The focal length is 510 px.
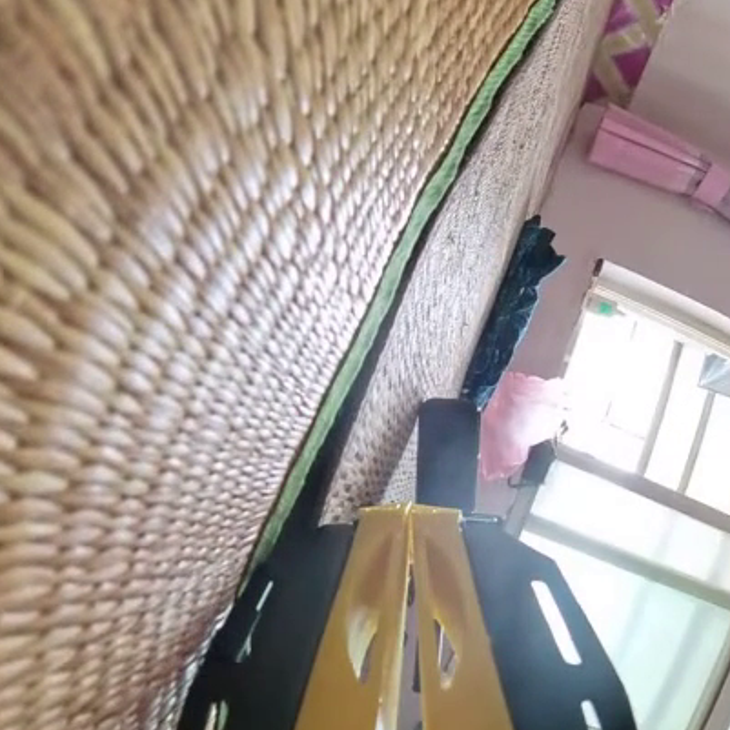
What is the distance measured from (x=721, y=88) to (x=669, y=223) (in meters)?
0.659

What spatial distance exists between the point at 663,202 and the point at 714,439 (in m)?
1.070

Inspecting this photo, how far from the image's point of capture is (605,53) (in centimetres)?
190.5

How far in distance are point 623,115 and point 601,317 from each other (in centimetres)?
89.4

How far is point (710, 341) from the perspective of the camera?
6.394 feet

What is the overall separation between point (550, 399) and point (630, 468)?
740 millimetres

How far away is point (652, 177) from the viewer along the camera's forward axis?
1980 millimetres

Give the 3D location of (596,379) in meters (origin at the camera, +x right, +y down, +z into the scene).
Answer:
(0.957, 0.028, 2.020)

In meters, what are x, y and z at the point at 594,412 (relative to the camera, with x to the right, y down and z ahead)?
(0.947, 0.165, 1.996)

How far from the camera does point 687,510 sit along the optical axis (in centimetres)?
182.2

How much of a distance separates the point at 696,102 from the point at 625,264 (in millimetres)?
852

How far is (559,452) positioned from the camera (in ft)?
6.446

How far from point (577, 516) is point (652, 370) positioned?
2.364ft

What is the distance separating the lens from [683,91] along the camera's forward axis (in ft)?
6.089

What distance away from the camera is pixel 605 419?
1992 mm

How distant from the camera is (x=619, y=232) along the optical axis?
2.003m

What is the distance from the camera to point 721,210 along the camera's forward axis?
6.234 ft

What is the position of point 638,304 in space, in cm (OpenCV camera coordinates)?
(113.8, -30.4, 201.3)
